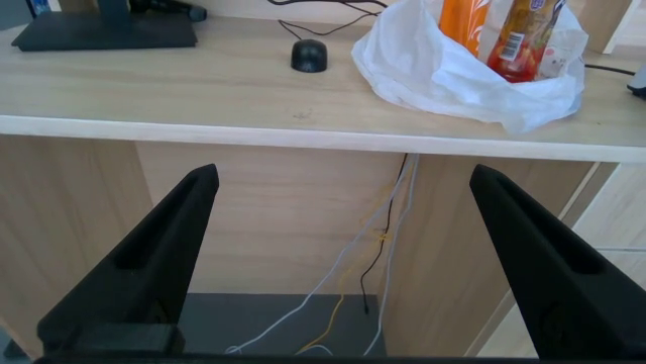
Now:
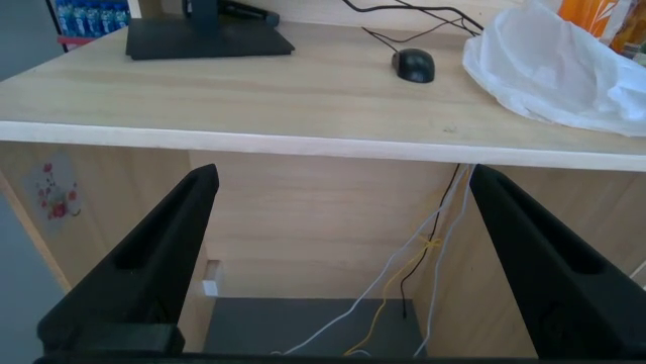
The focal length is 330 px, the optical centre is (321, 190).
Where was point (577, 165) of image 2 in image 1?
[422, 149]
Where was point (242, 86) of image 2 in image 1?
[120, 75]
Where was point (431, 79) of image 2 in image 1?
[322, 69]
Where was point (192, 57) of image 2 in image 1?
[89, 48]
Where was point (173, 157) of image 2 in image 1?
[111, 149]
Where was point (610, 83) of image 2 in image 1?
[438, 67]
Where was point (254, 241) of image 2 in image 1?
[211, 234]
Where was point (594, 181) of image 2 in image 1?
[502, 172]
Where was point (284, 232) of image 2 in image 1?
[239, 225]
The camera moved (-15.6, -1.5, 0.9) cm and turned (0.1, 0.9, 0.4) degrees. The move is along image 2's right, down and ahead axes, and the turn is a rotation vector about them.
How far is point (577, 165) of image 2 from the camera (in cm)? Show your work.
In image 1: (422, 149)
Lens distortion: small
Without the rotation = (422, 149) rotated by (-0.1, -0.9, -0.4) degrees = (416, 149)
Disparity in x = 416 − 577 = -161 px
Pixels from centre = 416 − 321 = 95 px
Depth = (focal length × move right − pixels from centre × move ahead) ÷ disparity = (330 × (-15.6) − 95 × 0.9) ÷ (-161) = (-5148 − 85.5) ÷ (-161) = -5233.5 ÷ (-161) = 32.5 cm
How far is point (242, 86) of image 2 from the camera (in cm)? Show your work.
In image 1: (120, 75)
Lens distortion: small
Without the rotation = (120, 75) rotated by (-0.1, -0.9, -0.4) degrees = (112, 76)
Disparity in x = 112 − 242 = -130 px
Pixels from centre = 112 − 321 = -209 px
Depth = (focal length × move right − pixels from centre × move ahead) ÷ disparity = (330 × (-15.6) − (-209) × 0.9) ÷ (-130) = (-5148 − (-188.1)) ÷ (-130) = -4959.9 ÷ (-130) = 38.2 cm
